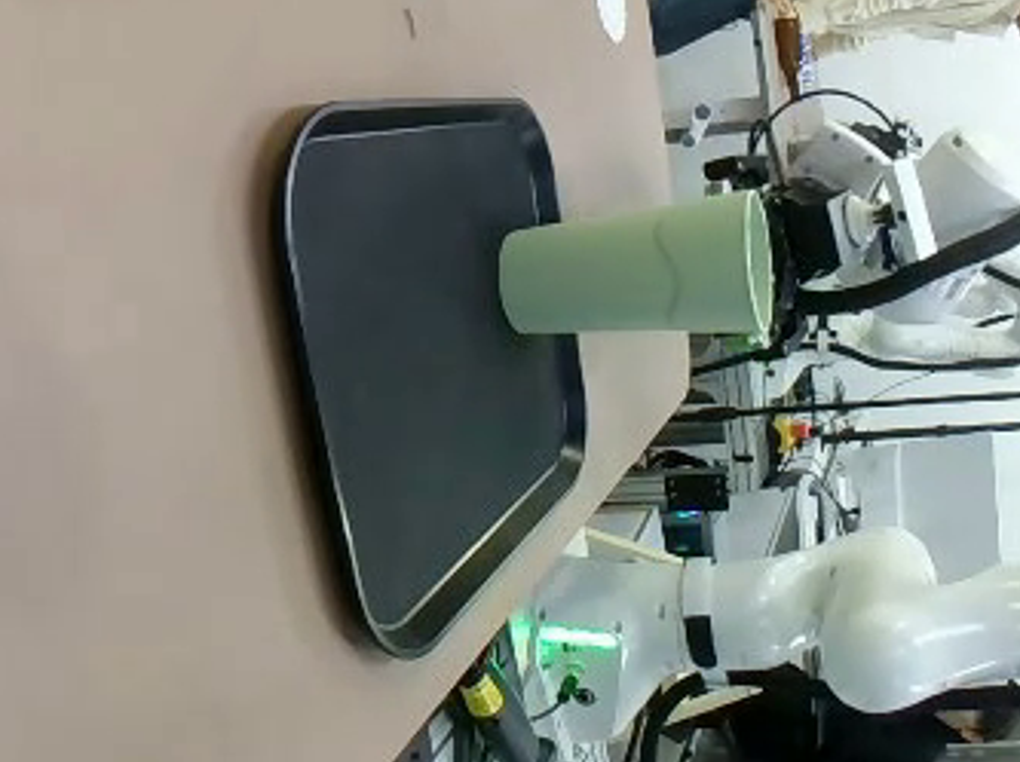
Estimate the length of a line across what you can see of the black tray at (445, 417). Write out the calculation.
Real size ≈ 26.4 cm
Edges: (399, 102), (470, 599)
Apparent size = sqrt((470 - 399)^2 + (599 - 102)^2) = 502 px
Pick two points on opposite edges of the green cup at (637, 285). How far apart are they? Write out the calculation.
Real size ≈ 6.9 cm
Edges: (637, 212), (637, 328)
Apparent size = 328 - 212 = 116 px
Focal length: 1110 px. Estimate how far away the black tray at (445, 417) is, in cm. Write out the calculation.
Distance from the camera = focal length * real size / apparent size = 1110 * 26.4 / 502 = 58.4 cm
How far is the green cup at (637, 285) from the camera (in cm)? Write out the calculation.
Distance from the camera = focal length * real size / apparent size = 1110 * 6.9 / 116 = 66.0 cm
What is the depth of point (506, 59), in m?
0.71
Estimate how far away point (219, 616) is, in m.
0.39
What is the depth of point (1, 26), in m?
0.28
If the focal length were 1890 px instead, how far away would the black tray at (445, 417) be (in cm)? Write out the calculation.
Distance from the camera = focal length * real size / apparent size = 1890 * 26.4 / 502 = 99.4 cm
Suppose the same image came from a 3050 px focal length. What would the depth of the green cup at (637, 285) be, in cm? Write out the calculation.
Distance from the camera = focal length * real size / apparent size = 3050 * 6.9 / 116 = 181.4 cm
